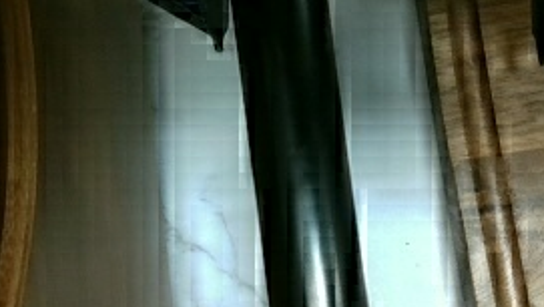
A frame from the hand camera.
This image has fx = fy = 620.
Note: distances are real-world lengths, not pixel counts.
The vector from the point at 542,185 to the point at 512,145 has a length of 0.6 in.
The vector from the point at 448,65 to the point at 520,257 has a length of 2.5 in.
The vector from the point at 404,97 to the point at 516,31 has a length of 1.5 in.
The camera is separated from the point at 448,65 by 7.7 in.
The point at 197,199 lies at roughly 8.5 in from the camera.
